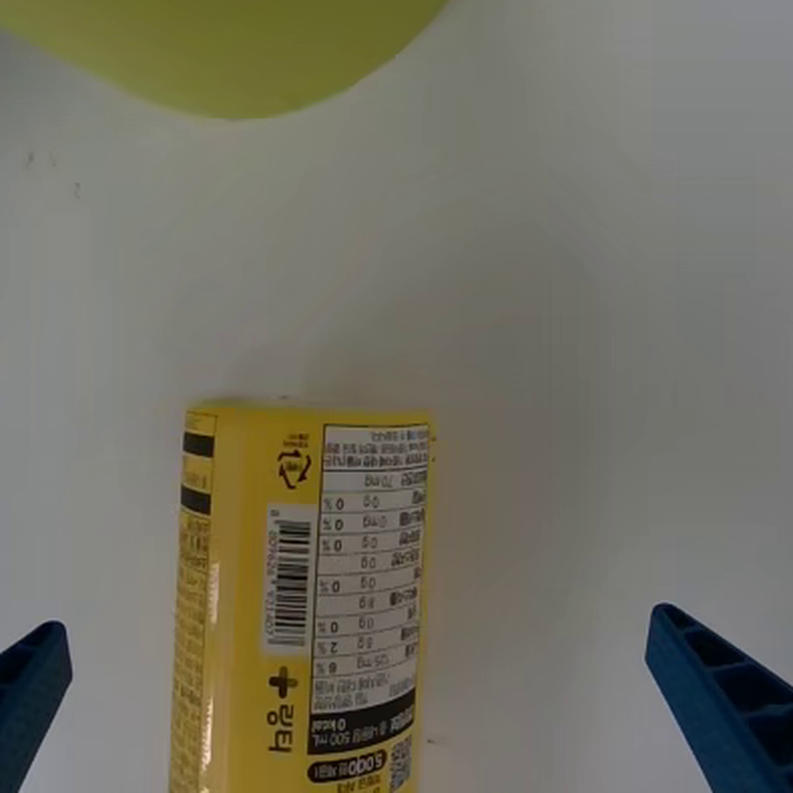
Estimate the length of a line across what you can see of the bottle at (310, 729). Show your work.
Physical span: about 6.0 cm
Opposite edges: (170, 724), (419, 734)
Apparent span = sqrt((419 - 170)^2 + (734 - 724)^2) = 249 px
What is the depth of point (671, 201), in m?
0.209
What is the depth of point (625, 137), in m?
0.213
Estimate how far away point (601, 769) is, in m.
0.214
